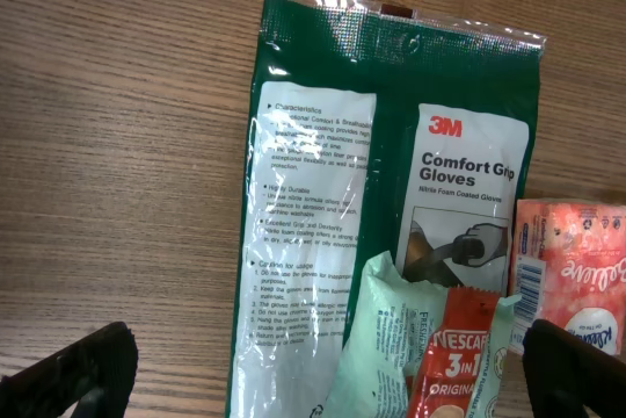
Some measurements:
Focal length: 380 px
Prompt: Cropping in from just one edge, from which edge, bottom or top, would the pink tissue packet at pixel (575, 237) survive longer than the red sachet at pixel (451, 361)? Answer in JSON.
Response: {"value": "bottom"}

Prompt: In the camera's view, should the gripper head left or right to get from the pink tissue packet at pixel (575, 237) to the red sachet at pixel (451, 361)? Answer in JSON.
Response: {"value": "left"}

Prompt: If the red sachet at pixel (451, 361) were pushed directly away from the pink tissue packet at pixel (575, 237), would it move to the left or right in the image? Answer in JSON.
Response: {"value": "left"}

